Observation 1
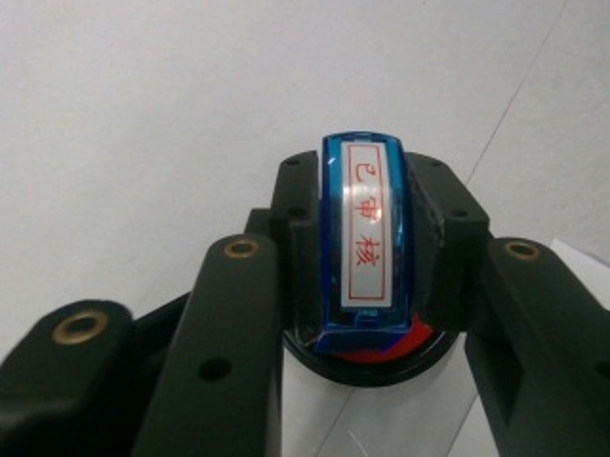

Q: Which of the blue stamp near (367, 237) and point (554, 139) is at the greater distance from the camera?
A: Point (554, 139) sits farther back.
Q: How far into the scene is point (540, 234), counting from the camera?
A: 15.0 centimetres from the camera.
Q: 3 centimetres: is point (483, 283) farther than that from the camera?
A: yes
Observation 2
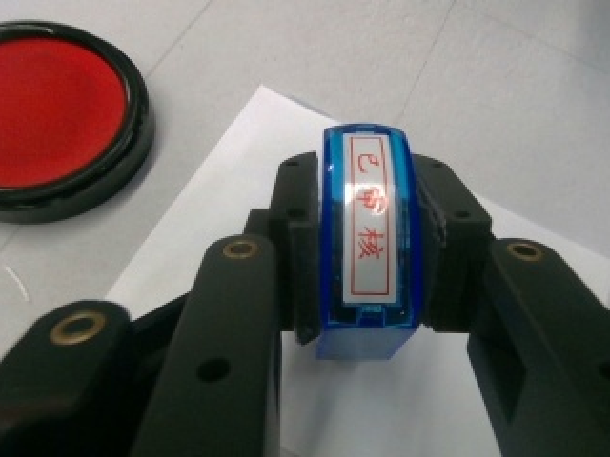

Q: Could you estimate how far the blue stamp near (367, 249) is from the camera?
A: I'd estimate 8.9 centimetres.
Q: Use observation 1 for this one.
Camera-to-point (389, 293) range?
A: It's about 9.7 centimetres away.
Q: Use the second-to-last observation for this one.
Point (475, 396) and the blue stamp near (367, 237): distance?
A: Estimated: 7.7 centimetres.
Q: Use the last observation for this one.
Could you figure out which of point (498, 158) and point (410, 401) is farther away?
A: Point (498, 158).
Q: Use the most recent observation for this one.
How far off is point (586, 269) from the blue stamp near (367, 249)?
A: I'd say 10.6 centimetres.
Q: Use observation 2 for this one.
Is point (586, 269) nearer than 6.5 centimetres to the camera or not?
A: no
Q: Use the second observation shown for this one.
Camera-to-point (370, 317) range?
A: The depth is 9.0 centimetres.
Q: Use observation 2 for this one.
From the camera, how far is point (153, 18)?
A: Depth: 16.8 centimetres.
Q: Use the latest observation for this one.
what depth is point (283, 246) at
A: Point (283, 246) sits about 8.5 centimetres away.
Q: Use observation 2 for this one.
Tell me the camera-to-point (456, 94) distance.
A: Roughly 16.9 centimetres from the viewpoint.
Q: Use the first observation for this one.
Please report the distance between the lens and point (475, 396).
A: The depth is 13.2 centimetres.
